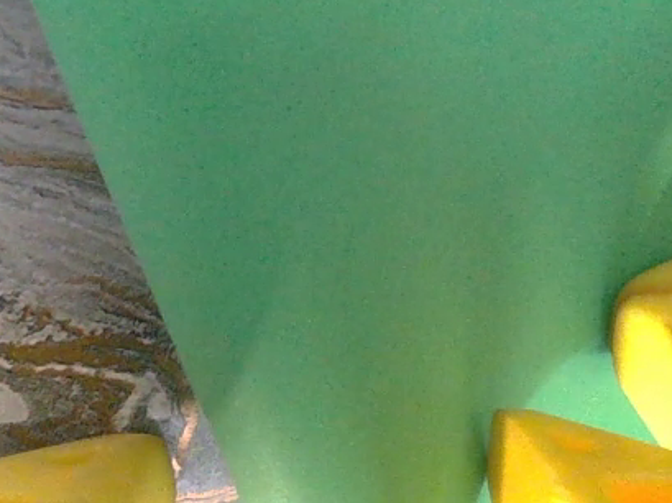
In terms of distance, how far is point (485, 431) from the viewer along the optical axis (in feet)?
0.346

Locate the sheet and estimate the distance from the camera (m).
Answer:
(395,138), 0.079 m

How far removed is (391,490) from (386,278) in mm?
36

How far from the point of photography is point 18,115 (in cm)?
6.7

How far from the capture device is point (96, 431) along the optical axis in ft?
0.282

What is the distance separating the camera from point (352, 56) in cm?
7.3

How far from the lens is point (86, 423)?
0.085 meters

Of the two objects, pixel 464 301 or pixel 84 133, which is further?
pixel 464 301

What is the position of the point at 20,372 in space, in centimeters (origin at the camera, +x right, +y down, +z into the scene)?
(-3.9, 1.5, 7.9)

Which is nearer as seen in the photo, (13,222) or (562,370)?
(13,222)

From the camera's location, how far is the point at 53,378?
0.081 m

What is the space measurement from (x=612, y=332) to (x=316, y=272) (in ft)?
0.175

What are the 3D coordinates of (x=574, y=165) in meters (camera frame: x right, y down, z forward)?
(0.033, -0.012, 0.091)

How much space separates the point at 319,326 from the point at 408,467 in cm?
3.0

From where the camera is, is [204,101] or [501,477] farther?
[501,477]

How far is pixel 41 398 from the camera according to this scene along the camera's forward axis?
8.2cm

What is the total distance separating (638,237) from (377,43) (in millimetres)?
55

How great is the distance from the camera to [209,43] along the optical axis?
0.067 meters
